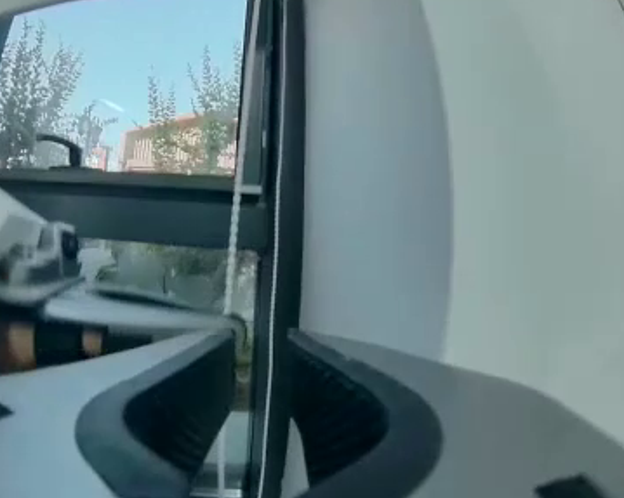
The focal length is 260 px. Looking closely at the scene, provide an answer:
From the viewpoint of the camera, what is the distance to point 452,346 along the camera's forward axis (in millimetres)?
102

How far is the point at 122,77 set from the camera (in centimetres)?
32.9

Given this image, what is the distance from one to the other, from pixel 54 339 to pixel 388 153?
19.3cm

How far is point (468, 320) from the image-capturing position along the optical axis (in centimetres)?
9.9

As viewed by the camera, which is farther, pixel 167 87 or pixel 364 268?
pixel 167 87

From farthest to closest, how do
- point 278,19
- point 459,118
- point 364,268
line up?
point 278,19
point 364,268
point 459,118

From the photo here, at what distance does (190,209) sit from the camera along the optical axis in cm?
31.9

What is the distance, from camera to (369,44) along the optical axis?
14.3 centimetres

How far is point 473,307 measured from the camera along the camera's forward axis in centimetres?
9.9

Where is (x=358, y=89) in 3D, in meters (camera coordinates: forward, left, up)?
(0.165, -0.037, 0.110)

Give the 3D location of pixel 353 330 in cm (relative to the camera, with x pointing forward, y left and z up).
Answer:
(18.5, -2.9, -5.7)

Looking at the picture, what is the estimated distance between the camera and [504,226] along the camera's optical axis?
9.3 cm

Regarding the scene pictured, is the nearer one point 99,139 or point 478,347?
point 478,347

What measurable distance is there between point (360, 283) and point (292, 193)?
0.162m

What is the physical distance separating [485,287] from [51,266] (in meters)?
0.202

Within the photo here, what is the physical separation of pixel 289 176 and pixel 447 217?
225 mm

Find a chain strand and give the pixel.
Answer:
[233,235]

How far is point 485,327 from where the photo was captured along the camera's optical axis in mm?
98
